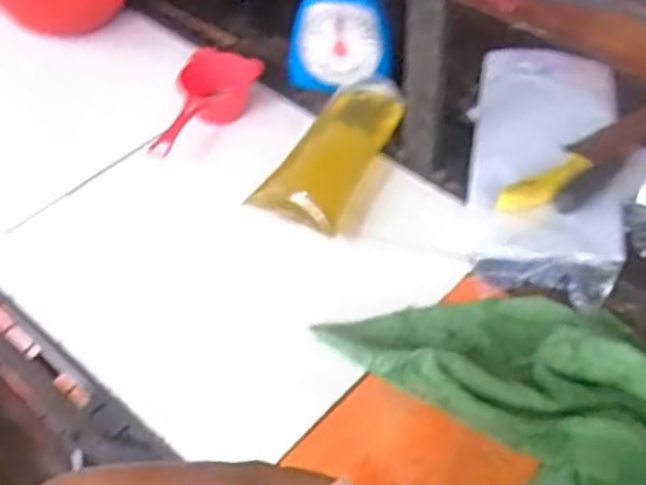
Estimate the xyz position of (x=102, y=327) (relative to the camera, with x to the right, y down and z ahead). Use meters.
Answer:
(-0.214, 0.082, 0.783)

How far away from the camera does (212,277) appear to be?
2.635ft

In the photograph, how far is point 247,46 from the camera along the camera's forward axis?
1.111 meters

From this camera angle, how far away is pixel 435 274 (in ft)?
2.659

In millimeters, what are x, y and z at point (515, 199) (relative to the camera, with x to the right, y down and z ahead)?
(203, -46, 841)

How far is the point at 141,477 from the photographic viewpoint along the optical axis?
365 mm

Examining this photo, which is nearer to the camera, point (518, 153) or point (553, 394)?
point (553, 394)

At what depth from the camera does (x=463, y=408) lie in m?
0.672

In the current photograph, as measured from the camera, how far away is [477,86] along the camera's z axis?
97.1 cm

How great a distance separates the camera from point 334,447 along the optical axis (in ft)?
2.266

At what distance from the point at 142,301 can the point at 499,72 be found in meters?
0.505

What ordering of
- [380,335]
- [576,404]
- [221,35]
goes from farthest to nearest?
[221,35], [380,335], [576,404]

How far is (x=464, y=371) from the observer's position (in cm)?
68.9

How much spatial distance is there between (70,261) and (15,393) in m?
0.882

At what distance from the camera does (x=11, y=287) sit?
2.686ft

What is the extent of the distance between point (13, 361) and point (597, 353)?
123.1cm

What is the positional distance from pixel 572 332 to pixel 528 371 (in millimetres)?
52

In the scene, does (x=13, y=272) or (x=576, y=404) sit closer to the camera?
(x=576, y=404)

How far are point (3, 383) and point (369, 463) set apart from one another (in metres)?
1.125

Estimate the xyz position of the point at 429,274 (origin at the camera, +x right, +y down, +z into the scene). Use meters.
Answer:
(0.107, 0.033, 0.811)

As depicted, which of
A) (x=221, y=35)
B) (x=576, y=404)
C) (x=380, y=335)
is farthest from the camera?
(x=221, y=35)

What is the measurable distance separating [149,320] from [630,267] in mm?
490

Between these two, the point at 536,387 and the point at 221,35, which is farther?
the point at 221,35
